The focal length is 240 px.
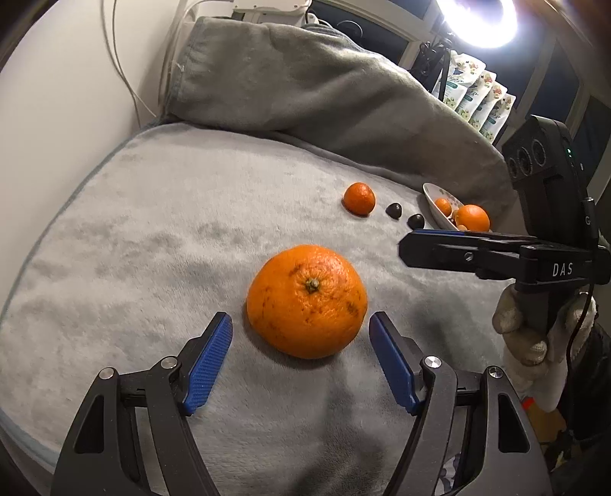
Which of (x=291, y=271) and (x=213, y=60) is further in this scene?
(x=213, y=60)

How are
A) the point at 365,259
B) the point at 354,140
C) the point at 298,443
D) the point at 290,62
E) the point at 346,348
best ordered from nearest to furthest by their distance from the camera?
the point at 298,443
the point at 346,348
the point at 365,259
the point at 290,62
the point at 354,140

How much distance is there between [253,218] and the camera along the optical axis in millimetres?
210

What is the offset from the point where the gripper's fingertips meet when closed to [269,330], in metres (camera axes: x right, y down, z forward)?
(-0.016, 0.005, -0.013)

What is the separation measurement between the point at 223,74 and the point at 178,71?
0.070 m

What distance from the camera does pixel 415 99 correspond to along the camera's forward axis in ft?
0.982

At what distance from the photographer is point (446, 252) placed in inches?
3.90

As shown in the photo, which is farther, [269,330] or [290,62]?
[290,62]

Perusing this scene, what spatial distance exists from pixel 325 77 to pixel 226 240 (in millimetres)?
286

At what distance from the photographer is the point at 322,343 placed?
11.5 centimetres

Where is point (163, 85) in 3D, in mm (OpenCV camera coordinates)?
(-218, -269, 253)

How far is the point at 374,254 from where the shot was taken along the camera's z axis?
23.7 centimetres

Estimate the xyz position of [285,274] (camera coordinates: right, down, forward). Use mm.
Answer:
(-8, 11, 125)

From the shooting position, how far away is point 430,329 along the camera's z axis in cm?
18.6

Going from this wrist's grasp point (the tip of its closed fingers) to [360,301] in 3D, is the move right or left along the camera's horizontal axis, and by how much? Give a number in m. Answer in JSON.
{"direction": "right", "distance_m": 0.034}

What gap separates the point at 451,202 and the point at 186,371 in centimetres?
52.8

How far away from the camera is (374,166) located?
40.5 cm

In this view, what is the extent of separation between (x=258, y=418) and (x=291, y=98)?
0.377 meters

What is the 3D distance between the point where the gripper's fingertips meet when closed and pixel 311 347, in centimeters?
2.1

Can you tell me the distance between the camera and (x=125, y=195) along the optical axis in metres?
0.174

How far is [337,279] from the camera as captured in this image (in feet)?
0.414

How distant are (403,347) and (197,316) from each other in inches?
4.61

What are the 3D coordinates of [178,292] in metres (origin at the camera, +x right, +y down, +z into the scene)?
(-0.080, 0.025, 0.138)

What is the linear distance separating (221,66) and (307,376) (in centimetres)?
39.2

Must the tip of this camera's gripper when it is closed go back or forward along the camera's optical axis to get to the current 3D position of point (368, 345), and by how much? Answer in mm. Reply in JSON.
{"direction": "forward", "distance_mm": 27}

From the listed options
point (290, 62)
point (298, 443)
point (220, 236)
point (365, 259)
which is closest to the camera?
point (298, 443)

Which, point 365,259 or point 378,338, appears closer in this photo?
point 378,338
